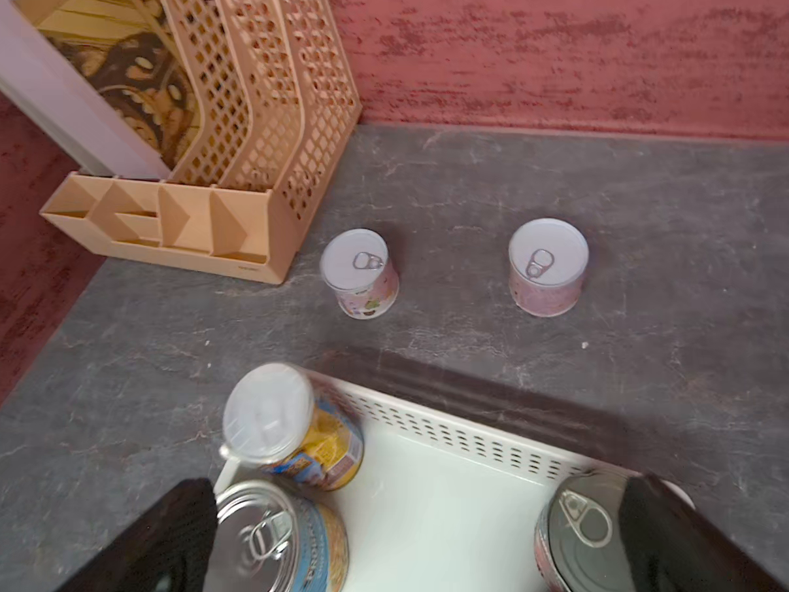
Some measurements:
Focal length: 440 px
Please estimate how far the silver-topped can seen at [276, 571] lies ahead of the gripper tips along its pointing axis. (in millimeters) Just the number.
110
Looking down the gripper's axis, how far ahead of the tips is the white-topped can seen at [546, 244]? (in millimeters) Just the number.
337
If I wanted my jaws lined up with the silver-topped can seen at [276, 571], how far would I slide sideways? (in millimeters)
left: 90
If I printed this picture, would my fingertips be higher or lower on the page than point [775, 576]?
higher
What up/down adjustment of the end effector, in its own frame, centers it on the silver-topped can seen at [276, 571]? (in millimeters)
down: 217
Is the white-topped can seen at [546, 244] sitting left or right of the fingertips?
right
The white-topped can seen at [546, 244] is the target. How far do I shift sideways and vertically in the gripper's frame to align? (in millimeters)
right: 133 / down: 100
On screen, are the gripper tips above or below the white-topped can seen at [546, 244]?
below
